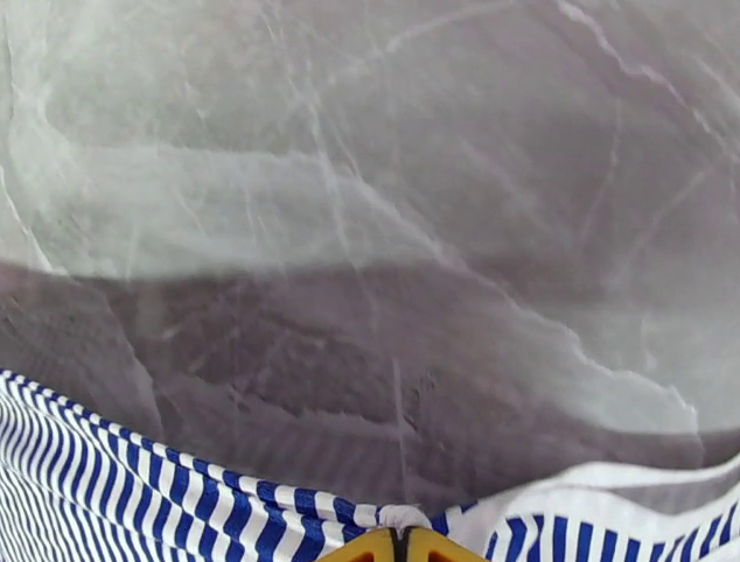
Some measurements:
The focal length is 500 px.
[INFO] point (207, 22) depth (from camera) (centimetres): 14.9
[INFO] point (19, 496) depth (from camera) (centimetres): 19.9
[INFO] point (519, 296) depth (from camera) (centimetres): 13.7
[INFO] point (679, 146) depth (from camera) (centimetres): 12.2
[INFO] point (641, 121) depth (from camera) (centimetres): 12.4
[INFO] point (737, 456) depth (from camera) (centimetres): 12.5
